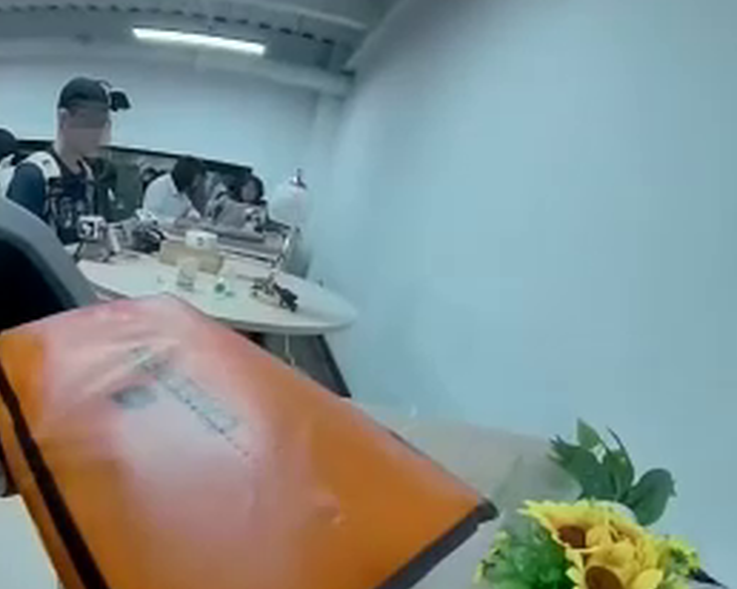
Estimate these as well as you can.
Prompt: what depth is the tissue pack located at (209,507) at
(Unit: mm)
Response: 62 millimetres

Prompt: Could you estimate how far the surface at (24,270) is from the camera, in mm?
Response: 155 millimetres

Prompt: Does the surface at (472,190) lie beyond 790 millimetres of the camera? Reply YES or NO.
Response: YES

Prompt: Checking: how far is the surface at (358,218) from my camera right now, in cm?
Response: 336.2 centimetres

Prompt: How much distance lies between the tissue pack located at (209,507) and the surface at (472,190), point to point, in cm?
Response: 191.7 centimetres

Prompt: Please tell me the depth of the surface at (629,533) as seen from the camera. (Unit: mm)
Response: 318 millimetres

